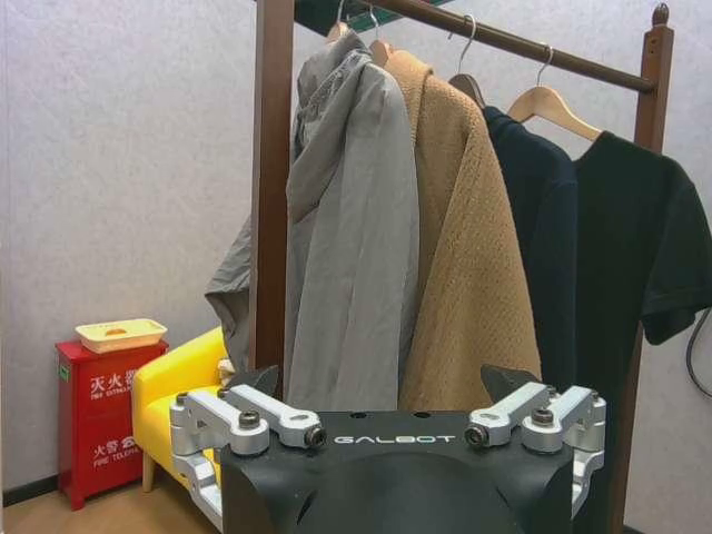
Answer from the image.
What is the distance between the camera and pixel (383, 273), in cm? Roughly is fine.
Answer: roughly 35 cm
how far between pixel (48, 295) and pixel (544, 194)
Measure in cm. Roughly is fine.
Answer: roughly 183 cm
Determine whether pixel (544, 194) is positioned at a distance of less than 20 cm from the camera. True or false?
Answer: false
